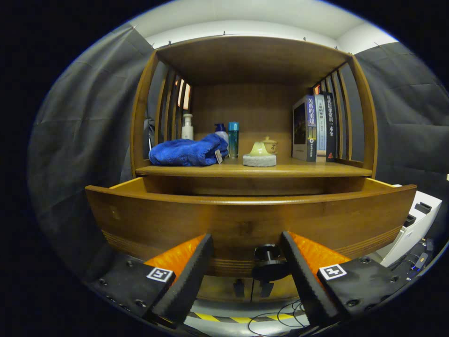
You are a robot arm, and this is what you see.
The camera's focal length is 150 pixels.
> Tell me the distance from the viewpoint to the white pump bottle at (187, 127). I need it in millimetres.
543 millimetres
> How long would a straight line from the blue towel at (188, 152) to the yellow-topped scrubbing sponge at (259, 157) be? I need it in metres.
0.154 metres
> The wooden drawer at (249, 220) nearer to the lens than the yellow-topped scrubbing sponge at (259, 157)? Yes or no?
Yes
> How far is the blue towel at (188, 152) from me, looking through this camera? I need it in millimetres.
324 millimetres
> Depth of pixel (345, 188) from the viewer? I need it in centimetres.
29.7 centimetres
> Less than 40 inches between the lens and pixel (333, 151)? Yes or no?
Yes
